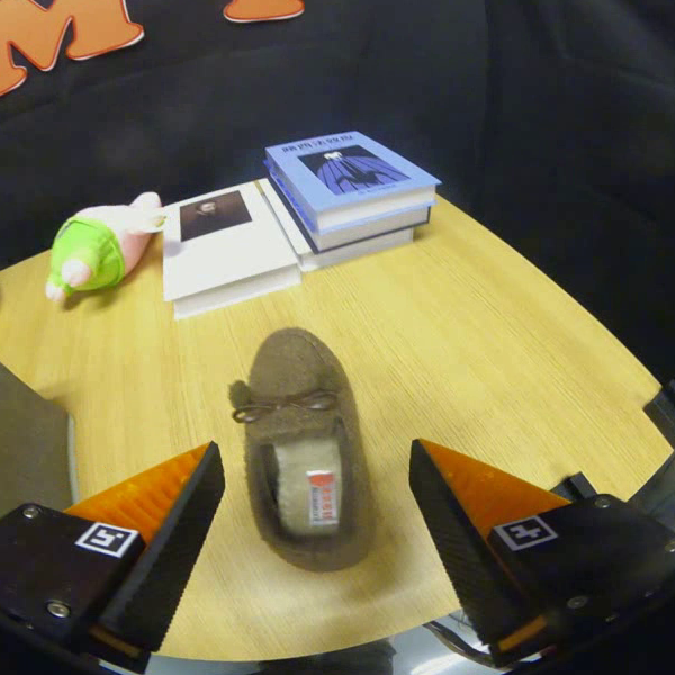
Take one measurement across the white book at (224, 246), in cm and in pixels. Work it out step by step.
True size ~ 16.0 cm
Opposite edges: (163, 265), (281, 230)
Size in the image = sqrt((281 - 163)**2 + (265 - 230)**2) = 123 px
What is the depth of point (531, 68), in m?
0.556
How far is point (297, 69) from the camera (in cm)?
60.8
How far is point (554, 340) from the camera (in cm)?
32.8
